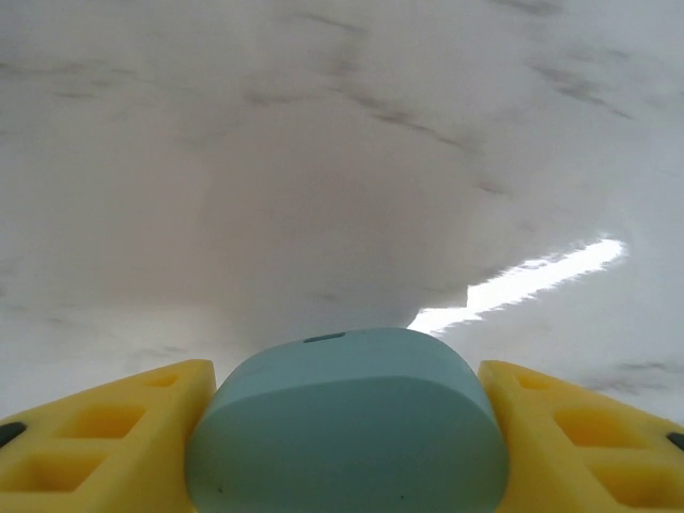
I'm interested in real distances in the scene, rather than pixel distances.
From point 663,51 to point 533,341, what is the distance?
7.7cm

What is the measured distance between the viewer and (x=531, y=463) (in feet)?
0.202

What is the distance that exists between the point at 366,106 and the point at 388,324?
0.188 feet

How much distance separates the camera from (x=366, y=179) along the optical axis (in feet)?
0.334

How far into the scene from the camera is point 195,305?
11.2cm

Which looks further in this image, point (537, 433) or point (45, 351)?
point (45, 351)

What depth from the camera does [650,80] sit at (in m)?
0.095

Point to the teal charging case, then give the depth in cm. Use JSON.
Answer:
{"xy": [347, 428], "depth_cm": 6.9}

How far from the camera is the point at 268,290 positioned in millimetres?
111

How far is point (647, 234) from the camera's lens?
109 mm

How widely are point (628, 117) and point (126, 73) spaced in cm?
11.6

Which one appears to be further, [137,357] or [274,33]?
[137,357]

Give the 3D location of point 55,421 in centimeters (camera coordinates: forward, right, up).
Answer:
(6.4, -4.4, -2.5)

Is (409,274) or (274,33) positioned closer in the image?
(274,33)

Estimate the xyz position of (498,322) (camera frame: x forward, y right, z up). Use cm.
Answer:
(11.7, 4.5, -1.8)

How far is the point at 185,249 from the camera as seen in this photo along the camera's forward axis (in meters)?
0.107

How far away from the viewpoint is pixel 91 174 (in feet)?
0.327

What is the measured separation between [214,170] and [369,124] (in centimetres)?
3.8
